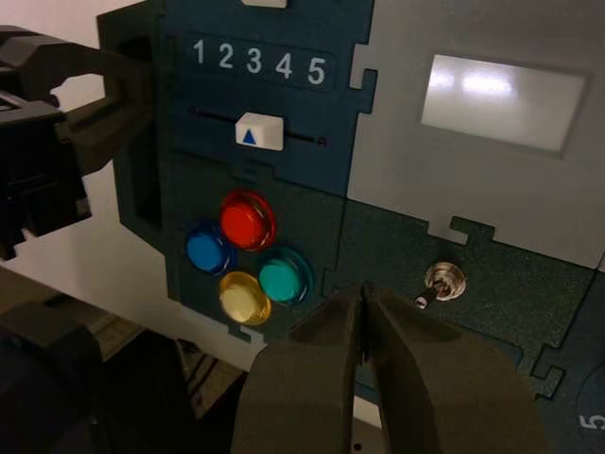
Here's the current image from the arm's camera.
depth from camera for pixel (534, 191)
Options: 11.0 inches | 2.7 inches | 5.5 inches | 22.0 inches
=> 5.5 inches
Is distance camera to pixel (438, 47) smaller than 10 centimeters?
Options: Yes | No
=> No
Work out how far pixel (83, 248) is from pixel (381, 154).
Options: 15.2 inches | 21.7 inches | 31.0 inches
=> 15.2 inches
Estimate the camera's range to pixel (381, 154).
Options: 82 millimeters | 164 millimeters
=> 164 millimeters
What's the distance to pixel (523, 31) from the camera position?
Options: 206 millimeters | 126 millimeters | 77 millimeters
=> 126 millimeters
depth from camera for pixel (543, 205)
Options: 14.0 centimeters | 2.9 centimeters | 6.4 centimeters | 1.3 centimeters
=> 14.0 centimeters
